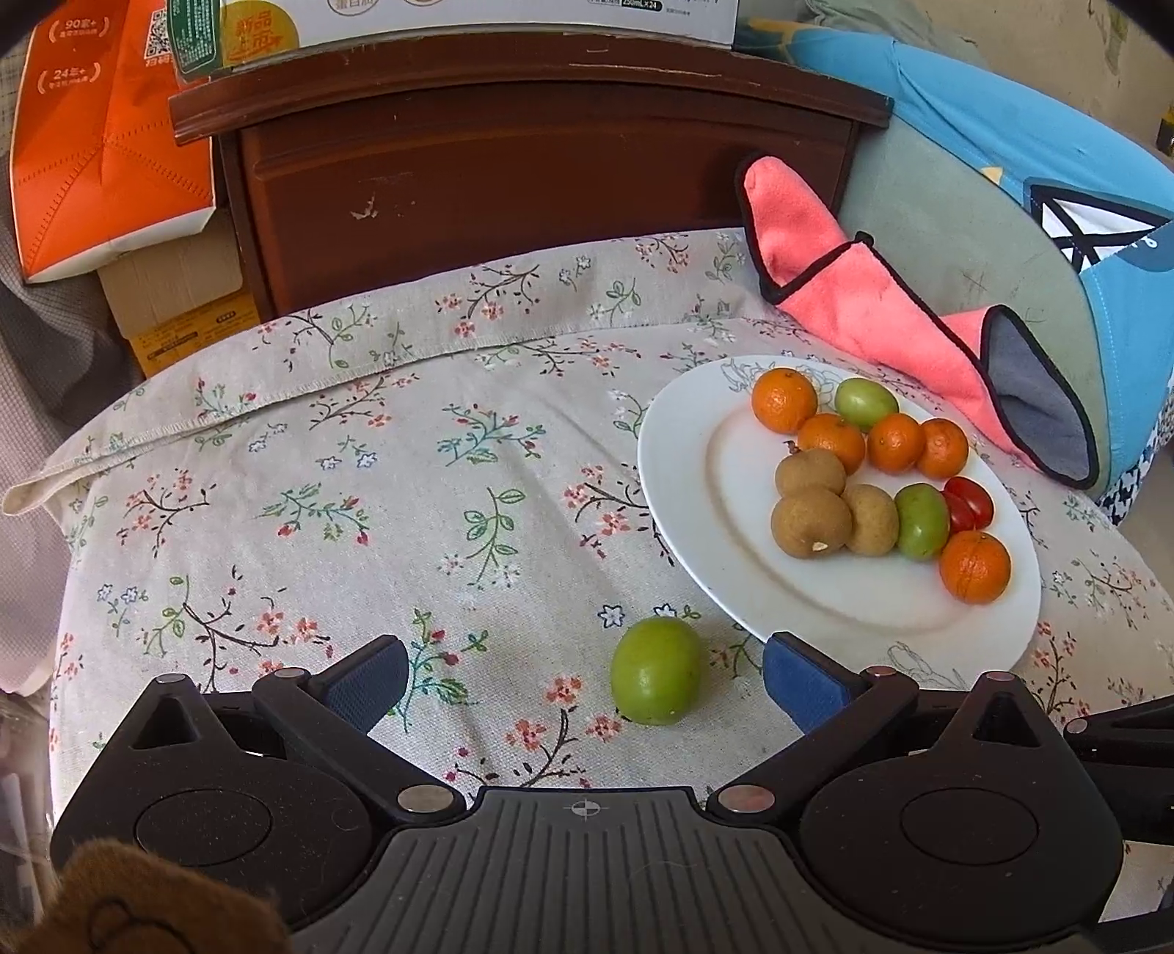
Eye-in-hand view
Between the loose green fruit seen at <656, 680> and the dark wooden headboard seen at <529, 169>, the object deeper in the scene is the dark wooden headboard.
The width of the loose green fruit seen at <656, 680> is 28 millimetres.
The real-world distance between the white plate seen at <682, 470> and the loose green fruit seen at <656, 680> is approximately 98 millimetres.
